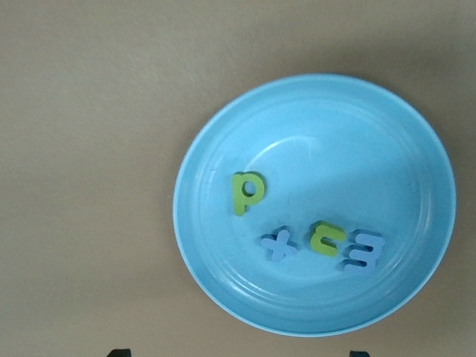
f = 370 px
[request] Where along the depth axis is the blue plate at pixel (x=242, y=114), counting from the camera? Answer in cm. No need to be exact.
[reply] 25
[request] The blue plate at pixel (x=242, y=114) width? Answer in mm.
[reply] 197
